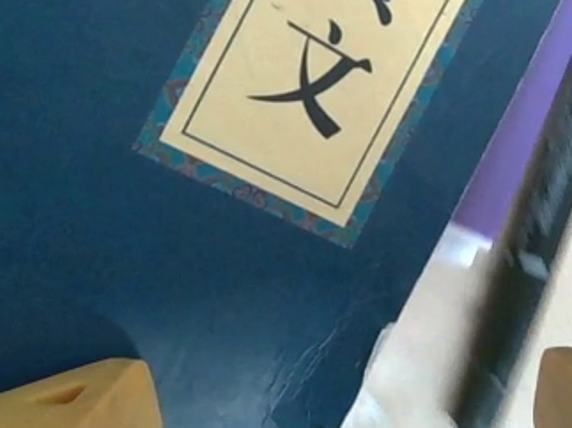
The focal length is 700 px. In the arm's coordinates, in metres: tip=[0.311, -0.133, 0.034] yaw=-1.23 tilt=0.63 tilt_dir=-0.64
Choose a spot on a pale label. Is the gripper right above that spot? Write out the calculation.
Pale label: pixel (335, 27)
Going straight down, the gripper lands at: (331, 380)
Error right in the picture ≈ -0.002 m
Error up in the picture ≈ 0.048 m
Picture right, in the arm's axes = (cos(yaw), sin(yaw)) = (cos(-1.23), sin(-1.23)) = (0.334, -0.942)
Picture up, in the arm's axes = (-sin(yaw), cos(yaw)) = (0.942, 0.334)
Move = error right * picture right + error up * picture up = -0.002 * (0.334, -0.942) + 0.048 * (0.942, 0.334) = (0.045, 0.018) m
Target = tip + move = (0.311, -0.133) + (0.045, 0.018) = (0.356, -0.115) m
Distance to move = sqrt(0.045^2 + 0.018^2) = 0.048 m
Lined up (within 0.02 m)? 0.048 >= 0.02, so no
